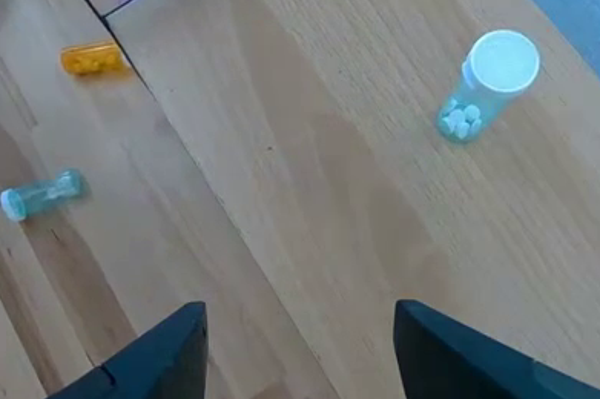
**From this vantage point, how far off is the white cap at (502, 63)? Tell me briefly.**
The white cap at (502, 63) lies at roughly 19.2 cm from the camera.

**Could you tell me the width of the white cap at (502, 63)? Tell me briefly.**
The white cap at (502, 63) has a width of 2.6 cm.

